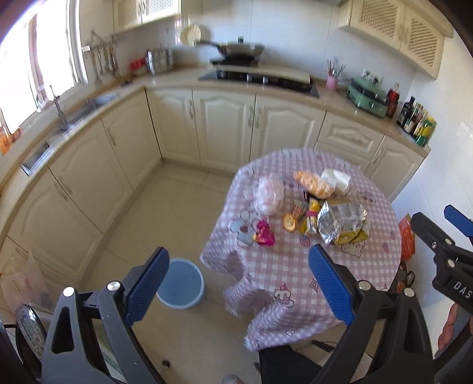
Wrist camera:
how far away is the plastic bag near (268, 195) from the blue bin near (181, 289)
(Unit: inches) ~31.2 inches.
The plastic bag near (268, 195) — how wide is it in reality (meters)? ~0.076 meters.
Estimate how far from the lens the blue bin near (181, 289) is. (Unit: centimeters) ~89.1 centimeters.
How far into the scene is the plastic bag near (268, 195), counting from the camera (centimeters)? ~44.5 centimeters.
